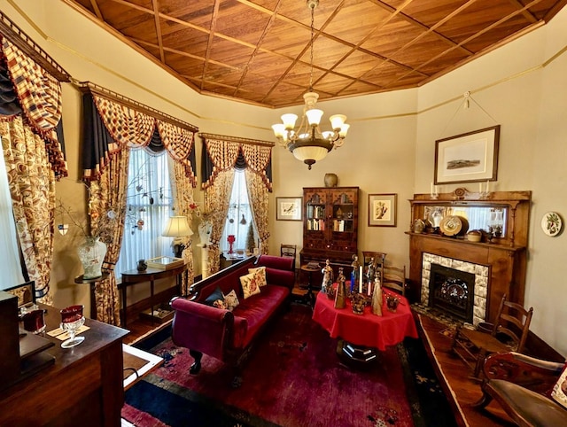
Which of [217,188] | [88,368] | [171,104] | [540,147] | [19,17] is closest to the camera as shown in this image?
[88,368]

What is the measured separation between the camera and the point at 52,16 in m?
2.41

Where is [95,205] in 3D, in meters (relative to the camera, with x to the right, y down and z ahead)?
(-2.22, -0.10, 2.81)

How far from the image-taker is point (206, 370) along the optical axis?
8.48 feet

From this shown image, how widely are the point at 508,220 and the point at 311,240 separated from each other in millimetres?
3100

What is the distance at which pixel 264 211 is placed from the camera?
531 centimetres

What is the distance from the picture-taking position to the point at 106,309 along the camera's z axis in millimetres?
2941

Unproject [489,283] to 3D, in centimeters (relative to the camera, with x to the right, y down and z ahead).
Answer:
(289, 98, 334)

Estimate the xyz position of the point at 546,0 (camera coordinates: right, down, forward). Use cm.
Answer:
(278, -225, 252)

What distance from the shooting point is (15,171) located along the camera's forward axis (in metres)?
1.91

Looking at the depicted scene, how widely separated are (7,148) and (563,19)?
5.47 metres

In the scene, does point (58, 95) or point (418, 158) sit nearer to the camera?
point (58, 95)

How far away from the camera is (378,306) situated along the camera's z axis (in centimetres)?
257

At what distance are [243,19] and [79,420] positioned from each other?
3663 millimetres

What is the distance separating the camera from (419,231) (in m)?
4.22

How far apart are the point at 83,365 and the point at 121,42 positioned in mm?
3757

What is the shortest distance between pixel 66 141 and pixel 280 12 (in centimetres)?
274

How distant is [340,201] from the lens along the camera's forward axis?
483cm

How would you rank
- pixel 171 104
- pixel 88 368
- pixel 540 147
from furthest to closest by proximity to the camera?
pixel 171 104
pixel 540 147
pixel 88 368

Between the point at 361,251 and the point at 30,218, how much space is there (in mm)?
4831

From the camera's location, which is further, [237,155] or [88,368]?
[237,155]

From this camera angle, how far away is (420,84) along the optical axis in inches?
173

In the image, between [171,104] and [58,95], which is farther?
[171,104]
